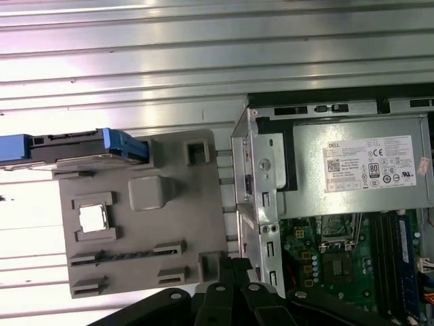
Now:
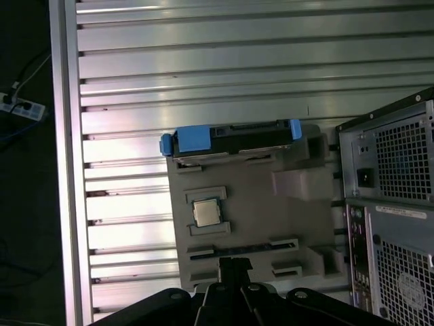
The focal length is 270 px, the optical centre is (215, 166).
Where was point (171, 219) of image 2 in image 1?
[62, 225]
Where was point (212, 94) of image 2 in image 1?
[106, 99]
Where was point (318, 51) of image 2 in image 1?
[214, 55]
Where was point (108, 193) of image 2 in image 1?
[3, 199]
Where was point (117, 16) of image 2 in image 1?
[11, 20]
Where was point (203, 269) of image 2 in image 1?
[91, 275]
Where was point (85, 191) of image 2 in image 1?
out of view
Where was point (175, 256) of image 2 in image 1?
[65, 262]
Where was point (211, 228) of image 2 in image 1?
[97, 234]
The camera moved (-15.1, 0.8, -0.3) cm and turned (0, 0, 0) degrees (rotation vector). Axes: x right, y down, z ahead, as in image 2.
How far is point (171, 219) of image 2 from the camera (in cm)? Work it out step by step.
Same point in image 1: (62, 225)
Lens distortion: small
With the camera's turn undone = (62, 225) rotated by (0, 0, 0) degrees = (62, 225)
Parallax in x = 62 − 171 = -109 px
Pixels from centre = 62 − 215 = -153 px
Depth = (focal length × move right − pixels from centre × move ahead) / parallax = (270 × (-15.1) − (-153) × (-0.3)) / (-109) = (-4077 − 45.9) / (-109) = -4122.9 / (-109) = 37.8 cm
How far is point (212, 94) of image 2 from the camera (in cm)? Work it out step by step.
Same point in image 1: (106, 99)
Lens distortion: small
With the camera's turn undone = (106, 99) rotated by (0, 0, 0) degrees = (106, 99)
Parallax in x = 106 − 212 = -106 px
Pixels from centre = 106 − 215 = -109 px
Depth = (focal length × move right − pixels from centre × move ahead) / parallax = (270 × (-15.1) − (-109) × (-0.3)) / (-106) = (-4077 − 32.7) / (-106) = -4109.7 / (-106) = 38.8 cm
